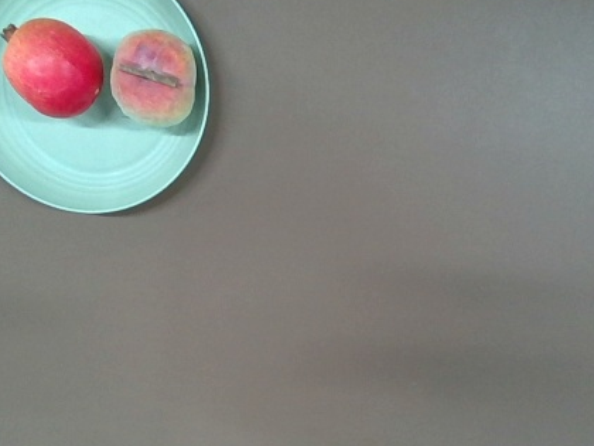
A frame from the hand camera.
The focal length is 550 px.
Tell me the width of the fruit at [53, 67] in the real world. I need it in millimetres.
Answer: 79 mm
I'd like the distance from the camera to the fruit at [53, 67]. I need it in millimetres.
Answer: 439 mm
